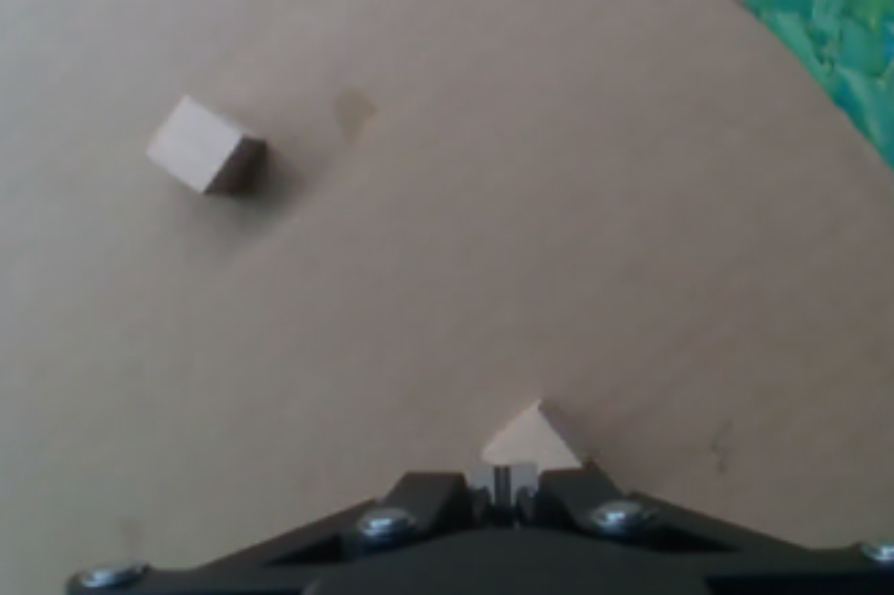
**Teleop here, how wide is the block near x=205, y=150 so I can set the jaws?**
0.8 inches

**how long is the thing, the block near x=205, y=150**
1.2 inches

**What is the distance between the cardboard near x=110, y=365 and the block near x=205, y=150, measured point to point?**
2.8 inches

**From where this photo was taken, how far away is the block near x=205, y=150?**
12.9 inches

